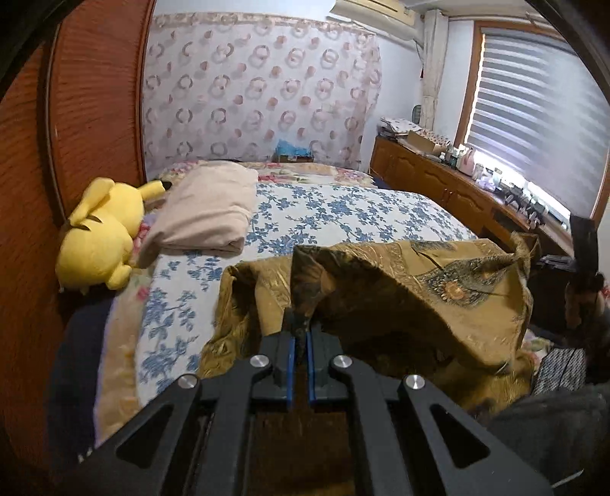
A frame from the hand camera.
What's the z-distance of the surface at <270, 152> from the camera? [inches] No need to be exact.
81 in
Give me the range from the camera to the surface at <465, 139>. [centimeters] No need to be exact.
160 cm
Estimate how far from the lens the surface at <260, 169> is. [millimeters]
1380 mm
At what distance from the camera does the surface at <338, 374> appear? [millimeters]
71 mm
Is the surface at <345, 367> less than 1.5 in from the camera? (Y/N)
N
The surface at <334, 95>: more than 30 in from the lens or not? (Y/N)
Y
